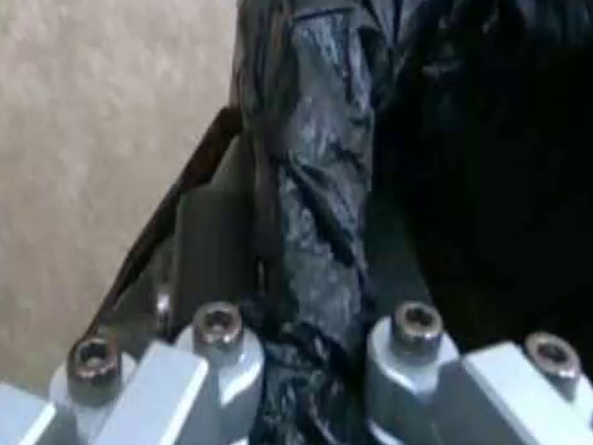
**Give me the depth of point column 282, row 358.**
Its depth is about 96 mm.

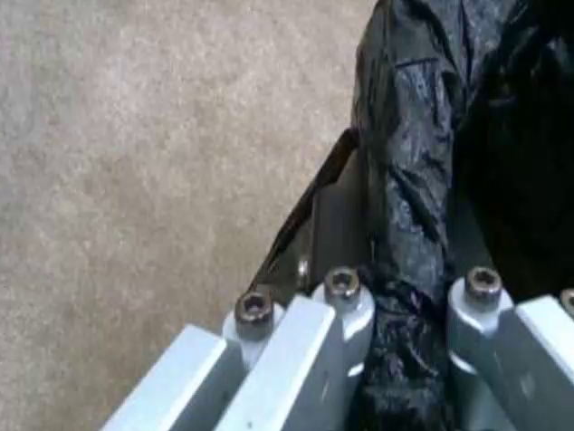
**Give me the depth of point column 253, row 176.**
Its depth is about 576 mm.

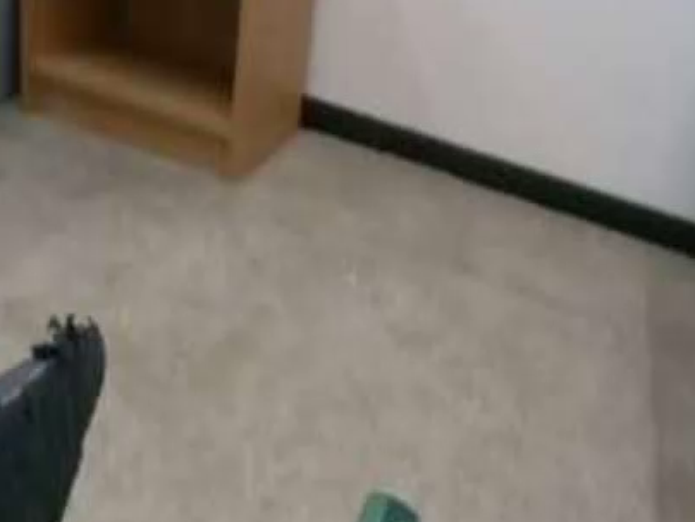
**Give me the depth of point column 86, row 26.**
Its depth is about 1581 mm.

